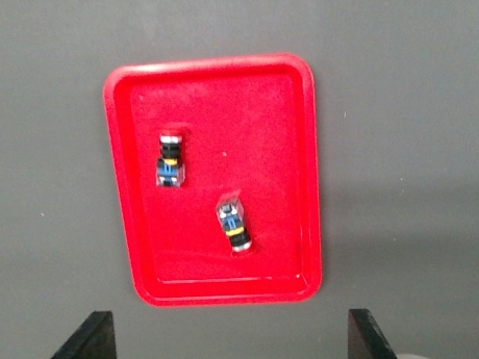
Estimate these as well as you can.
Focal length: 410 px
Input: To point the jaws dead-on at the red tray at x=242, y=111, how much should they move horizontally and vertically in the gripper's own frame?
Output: 1.2 cm left and 12.5 cm up
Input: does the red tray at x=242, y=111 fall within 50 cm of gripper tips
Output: Yes
